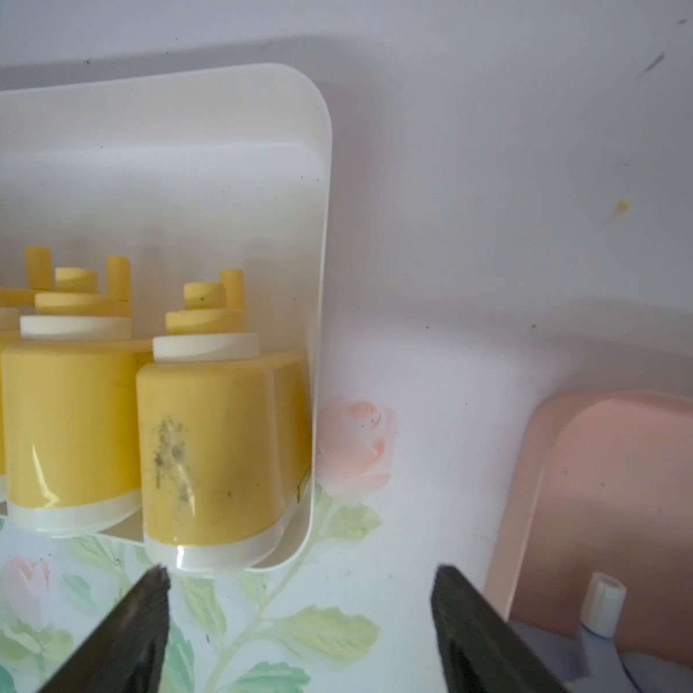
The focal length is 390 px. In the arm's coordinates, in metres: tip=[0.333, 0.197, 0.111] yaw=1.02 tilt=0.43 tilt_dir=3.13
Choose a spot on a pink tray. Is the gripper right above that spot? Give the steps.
Pink tray: pixel (689, 496)
Where the gripper would land: (349, 450)
Error right in the picture: about 0.141 m
Error up in the picture: about -0.006 m
Picture right, in the arm's axes = (cos(yaw), sin(yaw)) = (cos(1.02), sin(1.02)) = (0.523, 0.852)
Picture up, in the arm's axes = (-sin(yaw), cos(yaw)) = (-0.852, 0.523)
Move = error right * picture right + error up * picture up = 0.141 * (0.523, 0.852) + (-0.006) * (-0.852, 0.523) = (0.079, 0.117) m
New position = tip + move = (0.333, 0.197) + (0.079, 0.117) = (0.412, 0.314) m
Distance to move = sqrt(0.079^2 + 0.117^2) = 0.141 m
Lined up (within 0.02 m)? 0.141 >= 0.02, so no
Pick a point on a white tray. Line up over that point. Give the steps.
White tray: pixel (174, 171)
Where the gripper would land: (349, 450)
Error right in the picture: about -0.091 m
Error up in the picture: about 0.129 m
Picture right, in the arm's axes = (cos(yaw), sin(yaw)) = (cos(1.02), sin(1.02)) = (0.523, 0.852)
Picture up, in the arm's axes = (-sin(yaw), cos(yaw)) = (-0.852, 0.523)
Move = error right * picture right + error up * picture up = -0.091 * (0.523, 0.852) + 0.129 * (-0.852, 0.523) = (-0.158, -0.010) m
New position = tip + move = (0.333, 0.197) + (-0.158, -0.010) = (0.175, 0.187) m
Distance to move = sqrt((-0.158)^2 + (-0.010)^2) = 0.158 m
Lined up to begin with (within 0.02 m)? 0.158 >= 0.02, so no
